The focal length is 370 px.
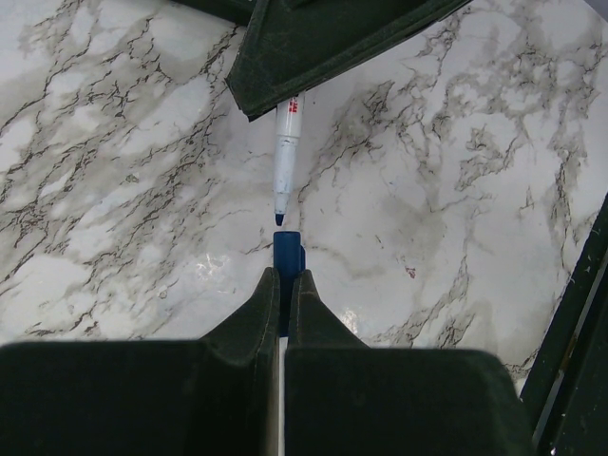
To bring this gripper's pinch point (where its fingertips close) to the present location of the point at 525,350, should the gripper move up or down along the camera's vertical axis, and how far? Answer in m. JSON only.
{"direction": "down", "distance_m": 0.063}

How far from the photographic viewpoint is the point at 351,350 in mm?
34

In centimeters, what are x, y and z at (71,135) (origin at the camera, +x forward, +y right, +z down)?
(21.2, -13.5, -5.6)

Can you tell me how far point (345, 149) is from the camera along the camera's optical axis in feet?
0.864

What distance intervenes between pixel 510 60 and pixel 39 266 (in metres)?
0.408

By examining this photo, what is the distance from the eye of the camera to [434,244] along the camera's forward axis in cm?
26.1

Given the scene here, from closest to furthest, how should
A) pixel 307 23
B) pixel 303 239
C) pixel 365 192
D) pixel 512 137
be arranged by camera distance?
pixel 307 23
pixel 303 239
pixel 365 192
pixel 512 137

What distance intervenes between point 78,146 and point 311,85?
15.6 centimetres

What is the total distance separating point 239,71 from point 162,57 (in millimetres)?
152

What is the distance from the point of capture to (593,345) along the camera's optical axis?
0.910 feet

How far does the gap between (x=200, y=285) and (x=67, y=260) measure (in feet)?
0.226

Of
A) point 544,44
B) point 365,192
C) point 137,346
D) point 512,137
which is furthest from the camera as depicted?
point 544,44

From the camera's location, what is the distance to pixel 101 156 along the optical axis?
0.213 metres

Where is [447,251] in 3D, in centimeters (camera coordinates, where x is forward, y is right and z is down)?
(26.3, 10.0, 1.3)

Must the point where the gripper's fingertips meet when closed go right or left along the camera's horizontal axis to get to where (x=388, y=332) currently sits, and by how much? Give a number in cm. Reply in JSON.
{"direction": "right", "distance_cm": 5.7}

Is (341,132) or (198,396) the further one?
(341,132)

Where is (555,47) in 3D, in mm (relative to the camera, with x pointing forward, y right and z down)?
(375, 254, -189)

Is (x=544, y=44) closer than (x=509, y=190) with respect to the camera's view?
No

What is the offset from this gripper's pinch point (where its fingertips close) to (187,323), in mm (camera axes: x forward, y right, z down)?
(51, -58, 30)

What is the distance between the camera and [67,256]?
0.193 meters

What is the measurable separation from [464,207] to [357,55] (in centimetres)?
19.0

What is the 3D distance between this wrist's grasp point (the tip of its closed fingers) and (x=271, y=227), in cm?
8.6

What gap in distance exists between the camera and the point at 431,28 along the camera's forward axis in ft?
1.080

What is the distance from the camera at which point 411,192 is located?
0.269m

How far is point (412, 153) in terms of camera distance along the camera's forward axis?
28.0 centimetres

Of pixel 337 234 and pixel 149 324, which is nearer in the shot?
pixel 149 324

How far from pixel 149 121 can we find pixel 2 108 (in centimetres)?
7.6
